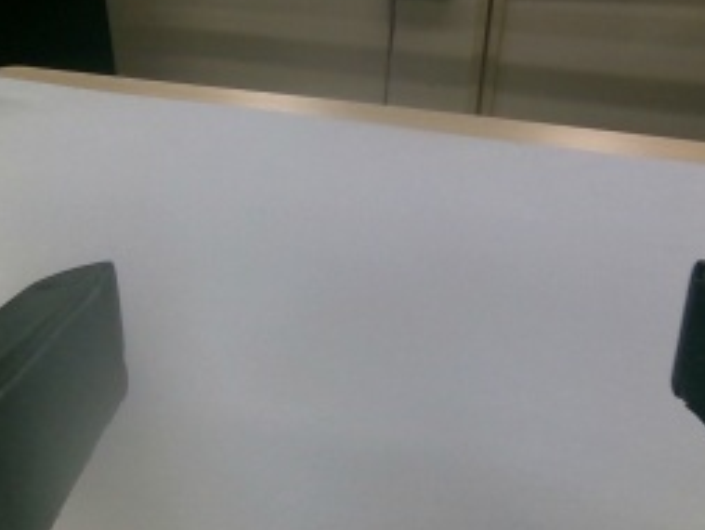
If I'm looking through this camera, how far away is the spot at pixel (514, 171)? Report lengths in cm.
~40.7 centimeters
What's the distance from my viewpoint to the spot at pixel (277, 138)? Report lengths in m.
~0.454 meters
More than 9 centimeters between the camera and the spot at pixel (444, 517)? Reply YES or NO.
YES
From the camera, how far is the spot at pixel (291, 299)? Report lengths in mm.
~289 millimeters
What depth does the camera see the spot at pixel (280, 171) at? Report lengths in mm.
~405 millimeters
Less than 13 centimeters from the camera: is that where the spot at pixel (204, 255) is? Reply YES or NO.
NO
